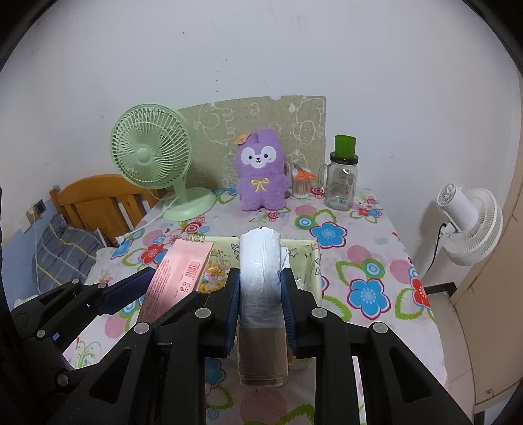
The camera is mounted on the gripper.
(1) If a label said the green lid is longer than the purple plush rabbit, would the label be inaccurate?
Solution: yes
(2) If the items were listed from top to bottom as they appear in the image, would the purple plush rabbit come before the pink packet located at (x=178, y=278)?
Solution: yes
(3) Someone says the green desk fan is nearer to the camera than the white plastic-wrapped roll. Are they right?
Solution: no
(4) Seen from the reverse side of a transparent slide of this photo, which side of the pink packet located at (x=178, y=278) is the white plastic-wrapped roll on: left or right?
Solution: left
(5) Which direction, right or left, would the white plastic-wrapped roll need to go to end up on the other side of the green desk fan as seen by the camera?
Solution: left
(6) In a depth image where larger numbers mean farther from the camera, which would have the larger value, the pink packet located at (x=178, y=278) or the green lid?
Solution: the green lid
